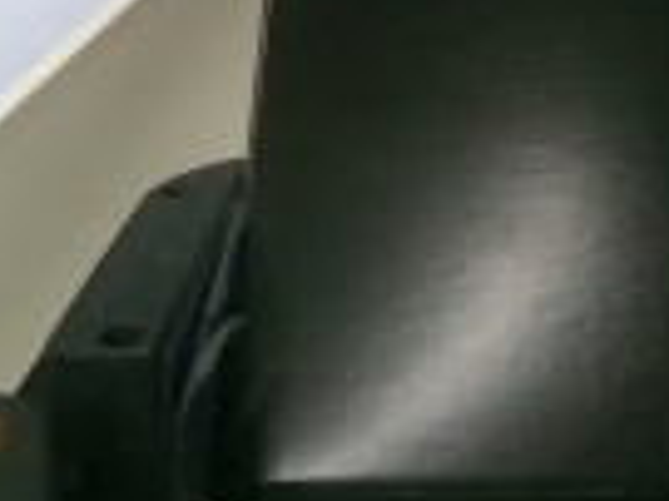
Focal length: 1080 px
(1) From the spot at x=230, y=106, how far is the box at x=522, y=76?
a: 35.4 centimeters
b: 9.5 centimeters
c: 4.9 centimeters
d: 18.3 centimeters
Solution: d
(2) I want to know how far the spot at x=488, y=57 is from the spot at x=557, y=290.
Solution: 2.6 centimeters.
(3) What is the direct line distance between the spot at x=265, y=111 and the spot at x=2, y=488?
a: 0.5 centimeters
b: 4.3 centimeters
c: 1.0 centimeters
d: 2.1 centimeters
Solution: b
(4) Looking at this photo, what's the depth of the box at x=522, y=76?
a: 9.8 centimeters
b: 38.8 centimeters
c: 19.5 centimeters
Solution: a
